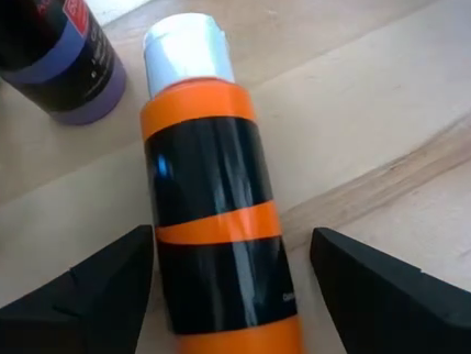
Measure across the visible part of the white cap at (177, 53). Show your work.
True size: about 2.4 cm
Edge pixels: (145, 59), (227, 44)
Size in the image = sqrt((227 - 145)^2 + (59 - 44)^2) = 83 px
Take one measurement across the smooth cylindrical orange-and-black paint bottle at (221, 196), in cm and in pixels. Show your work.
True size: about 3.0 cm
Edge pixels: (153, 211), (270, 187)
Size in the image = sqrt((270 - 153)^2 + (211 - 187)^2) = 119 px
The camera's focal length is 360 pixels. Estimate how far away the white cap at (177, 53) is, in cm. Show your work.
Depth = focal length * true size / size in the image = 360 * 2.4 / 83 = 10.4 cm
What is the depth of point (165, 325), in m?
0.109
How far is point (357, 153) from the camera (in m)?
0.113
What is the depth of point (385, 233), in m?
0.107
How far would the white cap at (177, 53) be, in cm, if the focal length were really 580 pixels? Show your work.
Depth = focal length * true size / size in the image = 580 * 2.4 / 83 = 16.8 cm
